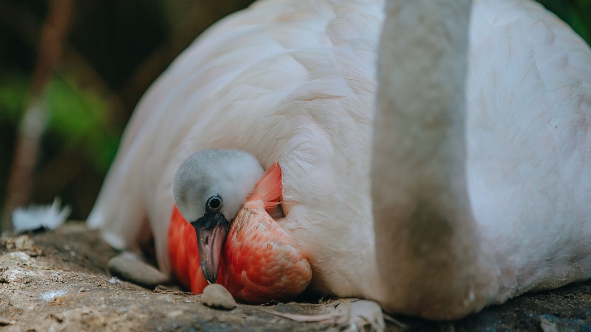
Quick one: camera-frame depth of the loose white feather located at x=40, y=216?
approximately 21.1 inches
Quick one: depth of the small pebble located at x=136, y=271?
approximately 16.8 inches
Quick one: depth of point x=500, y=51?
approximately 14.9 inches
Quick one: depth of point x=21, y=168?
approximately 27.6 inches
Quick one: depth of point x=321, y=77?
approximately 14.8 inches
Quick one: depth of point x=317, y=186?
approximately 13.9 inches
